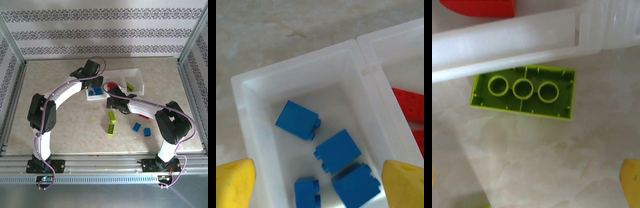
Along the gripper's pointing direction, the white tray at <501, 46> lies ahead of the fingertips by 4.0 centimeters.
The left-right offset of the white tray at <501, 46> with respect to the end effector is 1.4 centimeters left.
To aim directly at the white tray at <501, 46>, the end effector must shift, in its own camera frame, up.
